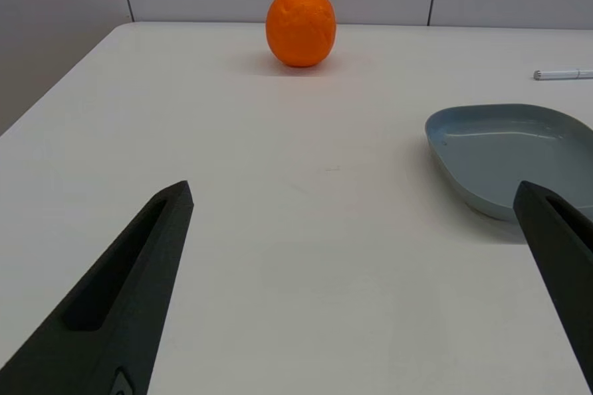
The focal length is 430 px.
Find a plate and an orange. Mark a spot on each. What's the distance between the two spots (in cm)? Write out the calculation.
Plate: pixel (502, 145), depth ≈ 34.2 cm
Orange: pixel (301, 14), depth ≈ 41.8 cm
Offset across the image ≈ 21.7 cm
Depth offset = 41.8 − 34.2 = 7.6 cm
Total distance = √(offset across the image² + depth offset²) = √(21.7² + 7.6²) = 23.0 cm
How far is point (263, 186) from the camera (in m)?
0.31
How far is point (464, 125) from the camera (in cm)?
35.4
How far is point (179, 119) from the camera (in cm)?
37.8
